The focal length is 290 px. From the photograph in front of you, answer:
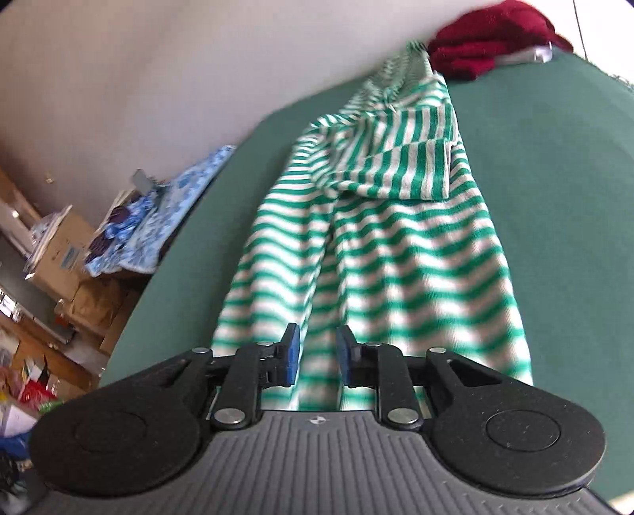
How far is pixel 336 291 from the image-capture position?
0.655 ft

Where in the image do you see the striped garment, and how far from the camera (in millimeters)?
(380,238), 208 millimeters

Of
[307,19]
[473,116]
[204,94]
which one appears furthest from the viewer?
[204,94]

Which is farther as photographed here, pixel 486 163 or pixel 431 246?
pixel 486 163

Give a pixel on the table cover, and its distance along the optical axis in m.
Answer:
(555, 198), 0.158 m

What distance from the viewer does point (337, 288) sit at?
200 mm

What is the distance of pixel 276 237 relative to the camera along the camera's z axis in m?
0.260

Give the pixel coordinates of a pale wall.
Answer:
(159,79)

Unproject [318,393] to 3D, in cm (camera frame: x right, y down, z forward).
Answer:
(-0.1, 7.5, 15.4)

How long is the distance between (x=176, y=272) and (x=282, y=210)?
7.60 inches

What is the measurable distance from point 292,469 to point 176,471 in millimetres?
21

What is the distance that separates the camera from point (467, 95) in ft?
1.016

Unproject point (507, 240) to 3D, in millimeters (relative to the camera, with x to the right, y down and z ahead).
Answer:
(120, -13, 162)

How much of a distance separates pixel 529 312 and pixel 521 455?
116 millimetres

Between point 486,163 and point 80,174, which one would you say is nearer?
point 486,163

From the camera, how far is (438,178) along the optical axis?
0.209 metres

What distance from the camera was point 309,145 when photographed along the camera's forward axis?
14.27 inches

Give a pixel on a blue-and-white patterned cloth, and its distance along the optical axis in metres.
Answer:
(159, 226), 0.599 metres

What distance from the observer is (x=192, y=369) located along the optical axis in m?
0.073

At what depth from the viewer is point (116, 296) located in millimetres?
1061

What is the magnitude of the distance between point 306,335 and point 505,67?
0.483 m
